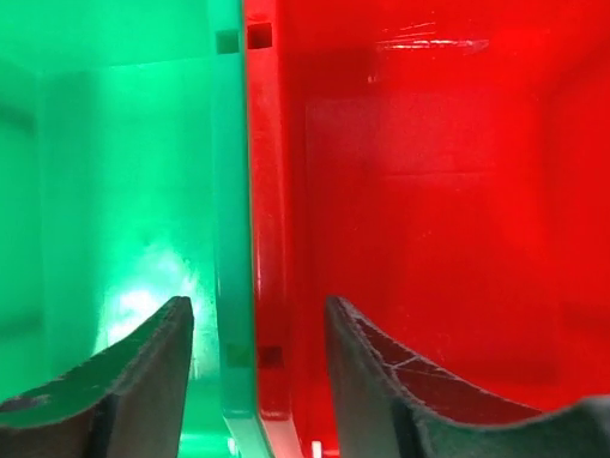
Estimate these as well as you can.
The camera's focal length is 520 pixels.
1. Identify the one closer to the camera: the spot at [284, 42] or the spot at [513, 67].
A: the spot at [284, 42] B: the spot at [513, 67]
A
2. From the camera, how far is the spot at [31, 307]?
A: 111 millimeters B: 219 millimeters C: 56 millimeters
B
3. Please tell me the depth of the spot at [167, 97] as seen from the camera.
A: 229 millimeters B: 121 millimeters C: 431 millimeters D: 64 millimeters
A
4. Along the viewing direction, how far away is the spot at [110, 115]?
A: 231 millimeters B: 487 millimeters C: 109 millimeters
A
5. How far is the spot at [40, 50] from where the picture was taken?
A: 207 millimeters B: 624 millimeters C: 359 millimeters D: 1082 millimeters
A
